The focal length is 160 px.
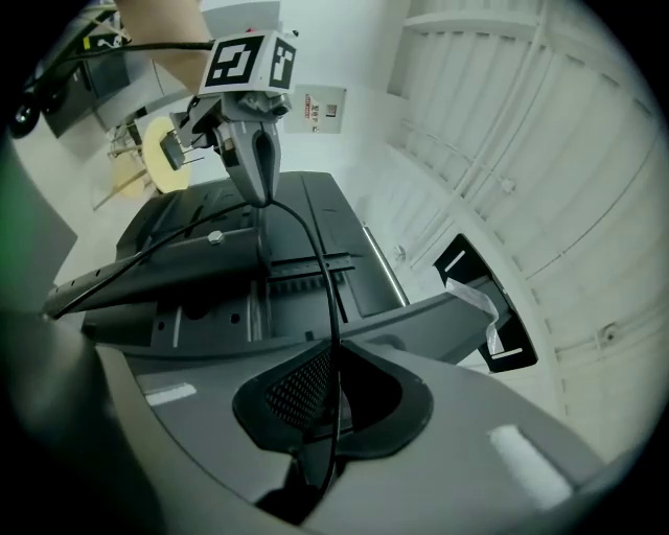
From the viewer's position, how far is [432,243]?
151.3 centimetres

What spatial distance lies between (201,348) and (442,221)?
1753 millimetres

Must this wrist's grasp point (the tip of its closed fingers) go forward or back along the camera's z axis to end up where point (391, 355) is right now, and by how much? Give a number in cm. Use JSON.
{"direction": "back", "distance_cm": 2.9}

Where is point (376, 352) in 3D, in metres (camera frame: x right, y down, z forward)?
(0.024, 0.052, 0.084)

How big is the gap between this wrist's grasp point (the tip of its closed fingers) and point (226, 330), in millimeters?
93

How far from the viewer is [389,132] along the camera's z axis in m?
1.480

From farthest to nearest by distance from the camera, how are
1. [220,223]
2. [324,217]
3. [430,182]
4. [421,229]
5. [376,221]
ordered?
[376,221] → [421,229] → [430,182] → [324,217] → [220,223]

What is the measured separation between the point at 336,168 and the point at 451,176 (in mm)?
1274

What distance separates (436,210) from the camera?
1.364 m

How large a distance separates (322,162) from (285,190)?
154.8 centimetres

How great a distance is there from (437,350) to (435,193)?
149.0cm

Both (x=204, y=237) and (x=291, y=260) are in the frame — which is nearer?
(x=204, y=237)

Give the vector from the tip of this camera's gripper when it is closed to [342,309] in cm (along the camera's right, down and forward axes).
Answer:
(1.7, 1.9, 13.3)

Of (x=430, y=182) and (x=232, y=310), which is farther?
(x=430, y=182)

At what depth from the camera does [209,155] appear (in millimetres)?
1140

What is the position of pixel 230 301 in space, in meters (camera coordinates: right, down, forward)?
(-0.103, 0.037, 0.135)

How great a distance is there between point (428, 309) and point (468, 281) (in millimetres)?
181

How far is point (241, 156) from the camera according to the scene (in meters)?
0.128

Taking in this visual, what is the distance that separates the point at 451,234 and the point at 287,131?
1859 millimetres

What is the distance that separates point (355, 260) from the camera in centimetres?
31.3

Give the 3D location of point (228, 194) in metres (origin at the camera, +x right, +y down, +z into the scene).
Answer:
(-0.198, -0.127, 0.244)

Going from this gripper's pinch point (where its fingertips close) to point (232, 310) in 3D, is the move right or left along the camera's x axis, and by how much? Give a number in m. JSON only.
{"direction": "left", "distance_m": 0.091}

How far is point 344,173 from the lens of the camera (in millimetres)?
1863

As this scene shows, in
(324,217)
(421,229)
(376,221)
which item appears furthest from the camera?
(376,221)

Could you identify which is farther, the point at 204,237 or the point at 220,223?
the point at 220,223

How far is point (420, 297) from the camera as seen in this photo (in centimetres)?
180.3

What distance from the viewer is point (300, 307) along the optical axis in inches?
8.67
